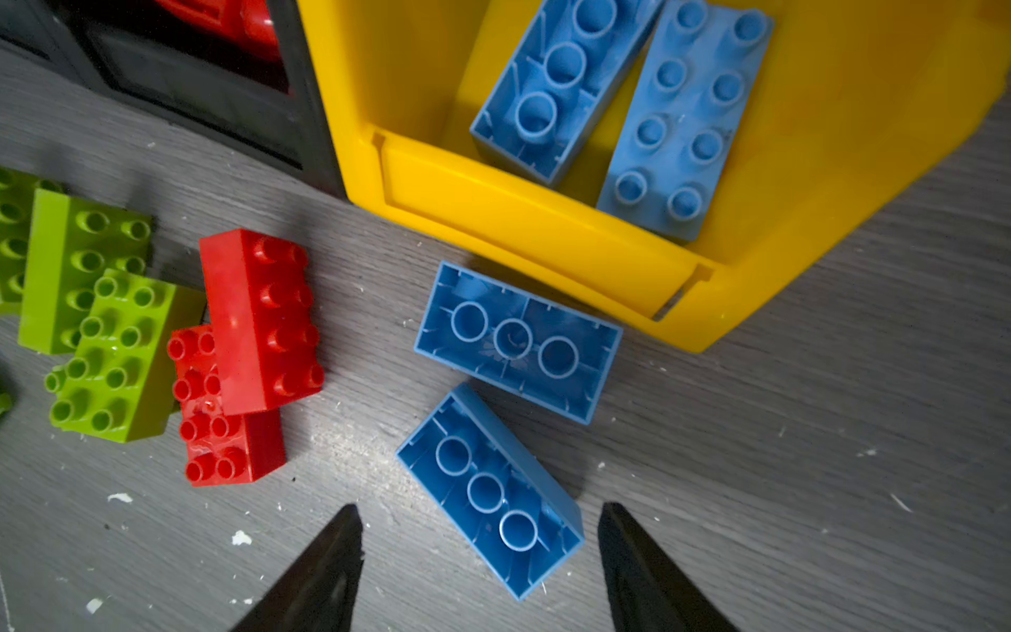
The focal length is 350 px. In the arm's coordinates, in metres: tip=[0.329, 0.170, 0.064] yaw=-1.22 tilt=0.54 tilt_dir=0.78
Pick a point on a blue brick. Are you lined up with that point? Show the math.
Blue brick: pixel (511, 507)
Where the gripper would land: (501, 475)
Gap right in the image ≈ 0.003 m
Gap up in the image ≈ -0.011 m
Image right, in the arm's axes = (cos(yaw), sin(yaw)) = (cos(-1.22), sin(-1.22)) = (0.344, -0.939)
Image up, in the arm's axes = (-sin(yaw), cos(yaw)) = (0.939, 0.344)
Move = gap right × image right + gap up × image up = 0.003 × (0.344, -0.939) + (-0.011) × (0.939, 0.344) = (-0.009, -0.007) m
Target = tip + move = (0.329, 0.170) + (-0.009, -0.007) = (0.320, 0.163) m
Distance to move = √((-0.009)² + (-0.007)²) = 0.011 m
Lined up (within 0.02 m)? 0.011 < 0.02, so yes
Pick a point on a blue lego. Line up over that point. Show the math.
Blue lego: pixel (711, 42)
Where the gripper would land: (501, 475)
Gap right in the image ≈ 0.064 m
Gap up in the image ≈ 0.126 m
Image right, in the arm's axes = (cos(yaw), sin(yaw)) = (cos(-1.22), sin(-1.22)) = (0.344, -0.939)
Image up, in the arm's axes = (-sin(yaw), cos(yaw)) = (0.939, 0.344)
Move = gap right × image right + gap up × image up = 0.064 × (0.344, -0.939) + 0.126 × (0.939, 0.344) = (0.140, -0.017) m
Target = tip + move = (0.329, 0.170) + (0.140, -0.017) = (0.469, 0.153) m
Distance to move = √(0.140² + (-0.017)²) = 0.141 m
Lined up before moving (within 0.02 m)? 0.141 ≥ 0.02, so no
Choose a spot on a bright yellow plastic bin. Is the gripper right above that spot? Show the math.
Bright yellow plastic bin: pixel (879, 84)
Where the gripper would land: (501, 475)
Gap right in the image ≈ 0.071 m
Gap up in the image ≈ 0.085 m
Image right, in the arm's axes = (cos(yaw), sin(yaw)) = (cos(-1.22), sin(-1.22)) = (0.344, -0.939)
Image up, in the arm's axes = (-sin(yaw), cos(yaw)) = (0.939, 0.344)
Move = gap right × image right + gap up × image up = 0.071 × (0.344, -0.939) + 0.085 × (0.939, 0.344) = (0.104, -0.037) m
Target = tip + move = (0.329, 0.170) + (0.104, -0.037) = (0.433, 0.133) m
Distance to move = √(0.104² + (-0.037)²) = 0.110 m
Lined up (within 0.02 m)? 0.110 ≥ 0.02, so no
